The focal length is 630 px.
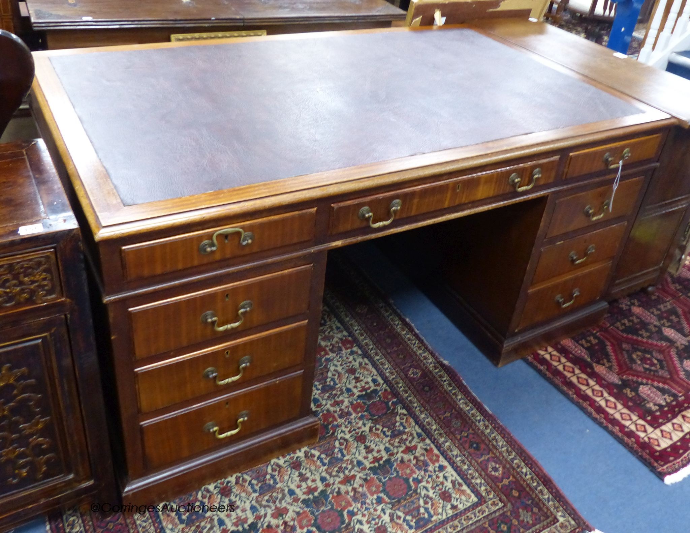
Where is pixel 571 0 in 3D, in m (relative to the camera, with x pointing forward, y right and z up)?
(5.87, 2.12, 2.48)

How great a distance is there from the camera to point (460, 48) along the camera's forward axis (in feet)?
7.02

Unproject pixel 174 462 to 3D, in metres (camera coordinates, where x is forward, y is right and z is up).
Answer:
(1.58, -0.43, -0.49)

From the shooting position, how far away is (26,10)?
233 cm

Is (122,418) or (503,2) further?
(503,2)

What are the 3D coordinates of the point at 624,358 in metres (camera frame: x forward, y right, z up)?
(2.25, 1.00, -0.33)

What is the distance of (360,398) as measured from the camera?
1.99m

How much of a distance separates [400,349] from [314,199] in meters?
1.01

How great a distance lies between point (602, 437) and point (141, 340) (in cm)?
143

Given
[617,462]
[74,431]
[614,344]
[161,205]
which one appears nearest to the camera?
[161,205]

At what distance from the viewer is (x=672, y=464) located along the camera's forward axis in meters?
1.88

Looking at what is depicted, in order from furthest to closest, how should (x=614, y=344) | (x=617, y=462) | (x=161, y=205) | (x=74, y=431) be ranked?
(x=614, y=344) > (x=617, y=462) > (x=74, y=431) > (x=161, y=205)

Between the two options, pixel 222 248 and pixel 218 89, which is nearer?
pixel 222 248

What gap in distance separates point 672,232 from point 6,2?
8.44ft

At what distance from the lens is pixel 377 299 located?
2.39m

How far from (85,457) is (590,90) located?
1.73 metres

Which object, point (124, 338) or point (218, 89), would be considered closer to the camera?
point (124, 338)

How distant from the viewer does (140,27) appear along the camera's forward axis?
2221 mm

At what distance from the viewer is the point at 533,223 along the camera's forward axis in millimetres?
1859

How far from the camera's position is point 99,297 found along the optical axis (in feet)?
4.18

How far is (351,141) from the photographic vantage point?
1.48 meters

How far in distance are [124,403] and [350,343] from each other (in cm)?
95

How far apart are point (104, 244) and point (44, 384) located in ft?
1.24
